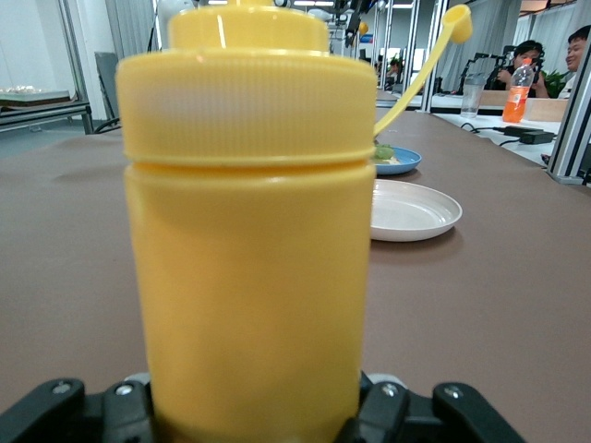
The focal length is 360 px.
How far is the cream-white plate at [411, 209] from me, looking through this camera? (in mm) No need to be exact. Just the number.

511

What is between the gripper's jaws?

A yellow squeeze bottle is between the gripper's black jaws.

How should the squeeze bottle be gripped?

Gently around its body, kept upright

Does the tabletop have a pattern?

No, it's plain brown

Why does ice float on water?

Ice floats because it is less dense than liquid water.

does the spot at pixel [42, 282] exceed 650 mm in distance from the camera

No.

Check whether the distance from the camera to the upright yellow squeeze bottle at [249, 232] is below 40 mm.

No.

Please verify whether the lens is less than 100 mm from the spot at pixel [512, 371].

No.

